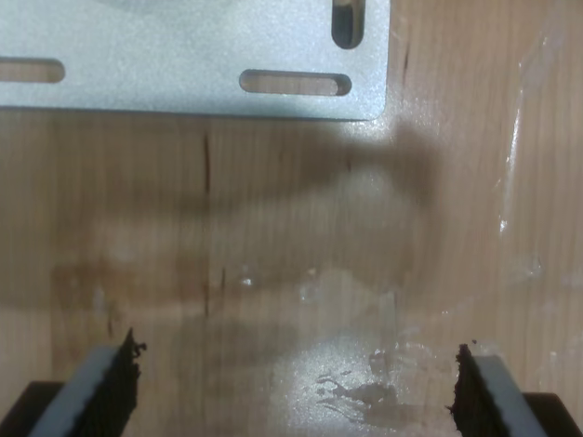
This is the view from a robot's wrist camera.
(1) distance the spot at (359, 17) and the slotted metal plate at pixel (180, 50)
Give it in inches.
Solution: I'd say 2.0 in.
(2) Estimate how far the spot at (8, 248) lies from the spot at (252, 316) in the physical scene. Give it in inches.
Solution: Approximately 2.8 in.
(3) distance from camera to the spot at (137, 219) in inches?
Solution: Close to 6.5 in.
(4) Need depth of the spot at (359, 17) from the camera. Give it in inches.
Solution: Roughly 6.4 in from the viewpoint.
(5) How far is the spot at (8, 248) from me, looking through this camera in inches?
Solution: Looks like 6.4 in.
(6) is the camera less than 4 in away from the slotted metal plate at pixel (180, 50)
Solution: no
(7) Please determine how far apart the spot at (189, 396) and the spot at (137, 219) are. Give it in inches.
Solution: Just about 2.2 in.
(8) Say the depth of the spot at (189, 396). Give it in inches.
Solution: The spot at (189, 396) sits about 6.9 in away.
